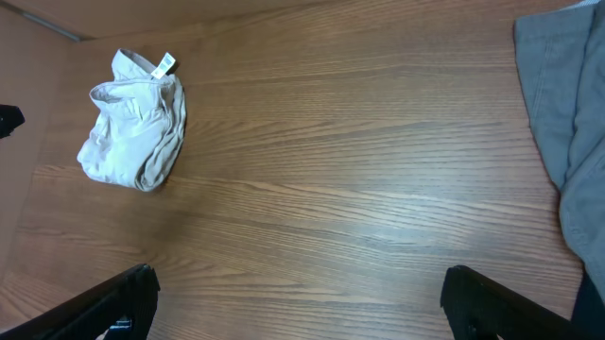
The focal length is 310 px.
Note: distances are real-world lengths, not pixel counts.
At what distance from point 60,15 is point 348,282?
0.934 m

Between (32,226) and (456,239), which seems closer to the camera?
(456,239)

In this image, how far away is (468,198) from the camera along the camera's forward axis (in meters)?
0.450

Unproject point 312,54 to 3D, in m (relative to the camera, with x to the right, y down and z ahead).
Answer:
(0.025, -0.225, 0.602)

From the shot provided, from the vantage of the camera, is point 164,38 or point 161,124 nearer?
point 161,124

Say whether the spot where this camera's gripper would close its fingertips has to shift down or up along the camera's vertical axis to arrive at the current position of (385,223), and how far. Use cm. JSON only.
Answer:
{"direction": "down", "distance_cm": 5.2}

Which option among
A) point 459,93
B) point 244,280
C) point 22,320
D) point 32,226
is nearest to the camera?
point 459,93

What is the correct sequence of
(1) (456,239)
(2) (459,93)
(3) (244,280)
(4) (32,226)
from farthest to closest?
(4) (32,226), (3) (244,280), (2) (459,93), (1) (456,239)

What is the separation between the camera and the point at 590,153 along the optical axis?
37.4 cm

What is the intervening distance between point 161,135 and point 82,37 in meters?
0.511

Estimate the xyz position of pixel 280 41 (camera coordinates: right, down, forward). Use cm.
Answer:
(-4.1, -26.6, 63.7)

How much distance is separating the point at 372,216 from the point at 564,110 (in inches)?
11.99

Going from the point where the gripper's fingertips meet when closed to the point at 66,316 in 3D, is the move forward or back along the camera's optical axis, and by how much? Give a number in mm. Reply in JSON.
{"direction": "back", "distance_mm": 34}

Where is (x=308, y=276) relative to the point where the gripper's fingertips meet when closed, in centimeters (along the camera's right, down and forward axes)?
(1.5, 14.4, 41.5)

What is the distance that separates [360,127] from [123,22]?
67.8 centimetres

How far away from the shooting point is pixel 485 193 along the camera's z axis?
1.454ft

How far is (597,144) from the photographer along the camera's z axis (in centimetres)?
37.7

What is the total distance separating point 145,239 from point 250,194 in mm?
268

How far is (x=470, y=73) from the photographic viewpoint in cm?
48.7

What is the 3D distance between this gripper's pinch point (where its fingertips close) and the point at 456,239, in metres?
0.423

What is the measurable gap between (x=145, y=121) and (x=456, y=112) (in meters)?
0.601

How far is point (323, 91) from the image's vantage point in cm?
57.5

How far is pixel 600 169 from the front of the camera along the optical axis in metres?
0.365

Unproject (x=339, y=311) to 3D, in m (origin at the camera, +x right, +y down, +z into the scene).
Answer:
(0.063, 0.224, 0.480)

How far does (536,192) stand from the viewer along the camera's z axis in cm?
42.1

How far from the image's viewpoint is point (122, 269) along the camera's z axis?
2.156 ft

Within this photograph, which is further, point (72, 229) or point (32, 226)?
point (32, 226)
